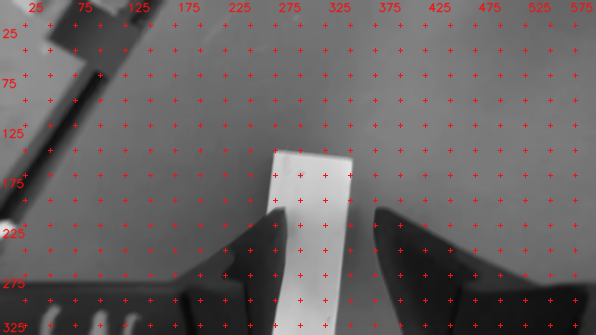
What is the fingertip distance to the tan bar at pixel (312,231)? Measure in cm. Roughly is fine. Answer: 1
